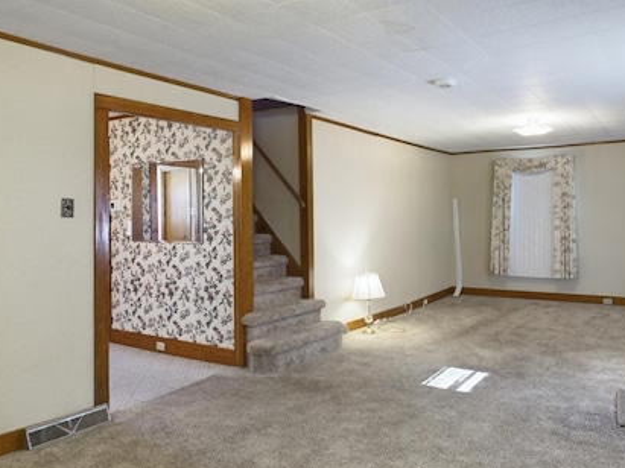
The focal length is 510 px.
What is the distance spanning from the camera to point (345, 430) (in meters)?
3.27

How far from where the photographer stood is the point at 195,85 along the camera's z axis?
168 inches

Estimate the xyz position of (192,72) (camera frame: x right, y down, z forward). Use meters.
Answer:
(-0.88, -1.22, 3.88)

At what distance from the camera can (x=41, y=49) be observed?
334 cm

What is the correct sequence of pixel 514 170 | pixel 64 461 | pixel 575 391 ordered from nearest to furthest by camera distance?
pixel 64 461 → pixel 575 391 → pixel 514 170

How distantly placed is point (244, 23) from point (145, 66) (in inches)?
47.3

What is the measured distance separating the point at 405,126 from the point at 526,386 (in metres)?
3.32

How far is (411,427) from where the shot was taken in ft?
10.7

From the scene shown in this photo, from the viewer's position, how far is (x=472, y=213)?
27.5 feet

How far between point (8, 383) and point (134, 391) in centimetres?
117

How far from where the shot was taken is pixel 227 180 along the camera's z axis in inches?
193

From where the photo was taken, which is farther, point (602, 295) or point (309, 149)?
point (602, 295)

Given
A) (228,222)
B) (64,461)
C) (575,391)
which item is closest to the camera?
(64,461)

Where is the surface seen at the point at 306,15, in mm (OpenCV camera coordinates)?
(-29, -1185, 2706)

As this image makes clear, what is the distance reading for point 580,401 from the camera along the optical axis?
11.5 feet

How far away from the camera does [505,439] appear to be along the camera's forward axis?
2.99m

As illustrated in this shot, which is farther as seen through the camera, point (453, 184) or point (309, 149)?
point (453, 184)

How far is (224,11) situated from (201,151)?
8.53 feet

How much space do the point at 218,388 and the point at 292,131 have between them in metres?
2.77

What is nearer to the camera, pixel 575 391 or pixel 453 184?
pixel 575 391

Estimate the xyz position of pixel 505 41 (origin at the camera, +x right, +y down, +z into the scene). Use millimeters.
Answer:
(1199, -1196, 2963)

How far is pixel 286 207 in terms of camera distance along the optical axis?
5.82 metres

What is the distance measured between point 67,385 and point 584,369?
394 cm
